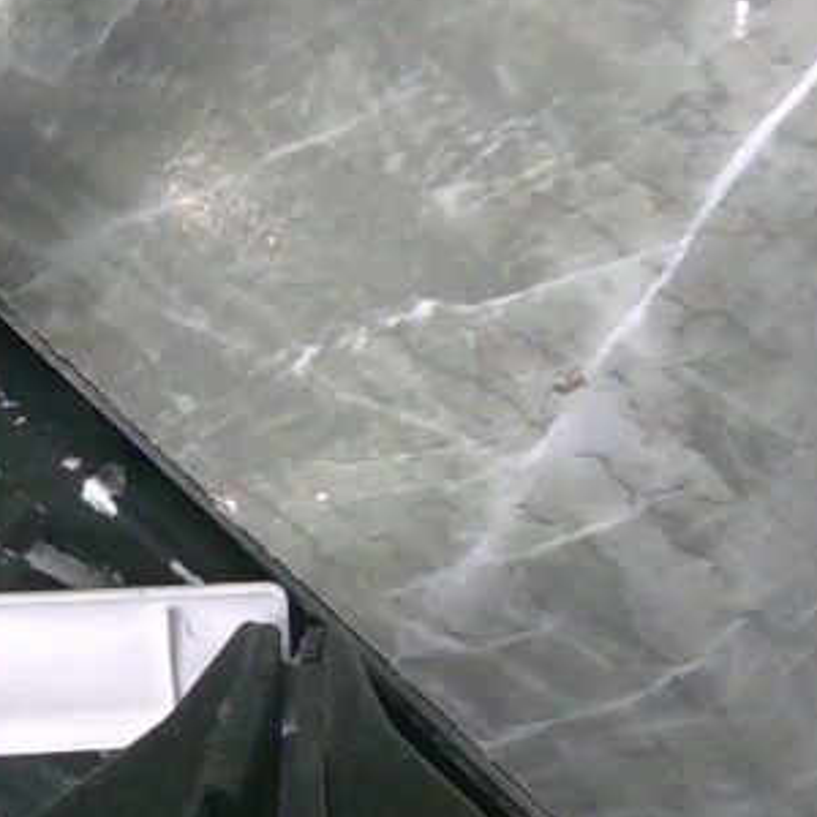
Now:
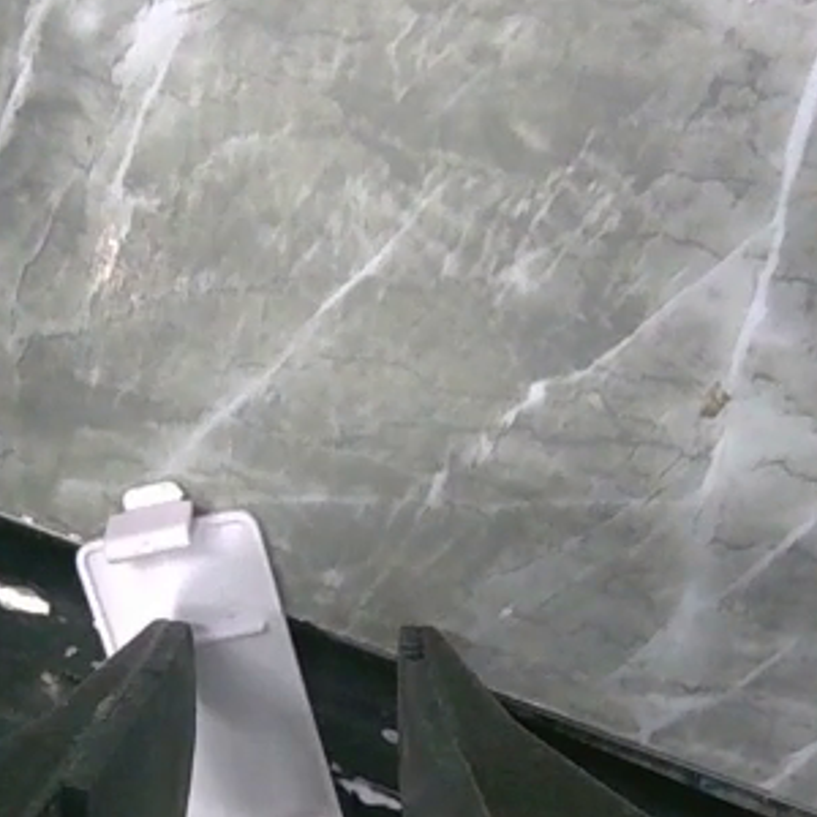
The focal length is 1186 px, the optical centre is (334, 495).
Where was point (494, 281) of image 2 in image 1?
[425, 194]
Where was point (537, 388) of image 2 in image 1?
[426, 305]
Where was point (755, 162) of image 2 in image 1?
[684, 183]
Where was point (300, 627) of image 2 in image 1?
[136, 437]
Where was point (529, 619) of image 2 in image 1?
[338, 511]
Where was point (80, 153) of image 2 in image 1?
out of view
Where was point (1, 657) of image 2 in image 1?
out of view
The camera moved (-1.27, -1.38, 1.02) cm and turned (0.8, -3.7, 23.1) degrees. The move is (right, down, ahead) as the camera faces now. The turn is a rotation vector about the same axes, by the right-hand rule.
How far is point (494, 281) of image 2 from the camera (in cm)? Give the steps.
In image 1: (425, 194)
Lens distortion: small
Without the rotation = (425, 194) rotated by (-0.8, 3.7, -23.1) degrees = (377, 183)
Disparity in x = 377 - 494 = -117 px
Pixels from centre = 377 - 334 = 43 px
Depth = (focal length * move right - pixels from centre * move ahead) / disparity = (1186 * (-1.27) - 43 * 1.02) / (-117) = (-1506.22 - 43.86) / (-117) = -1550.08 / (-117) = 13.2 cm
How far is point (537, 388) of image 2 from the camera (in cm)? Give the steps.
In image 1: (426, 305)
Lens distortion: small
Without the rotation = (426, 305) rotated by (-0.8, 3.7, -23.1) degrees = (422, 284)
Disparity in x = 422 - 537 = -115 px
Pixels from centre = 422 - 334 = 88 px
Depth = (focal length * move right - pixels from centre * move ahead) / disparity = (1186 * (-1.27) - 88 * 1.02) / (-115) = (-1506.22 - 89.76) / (-115) = -1595.98 / (-115) = 13.9 cm
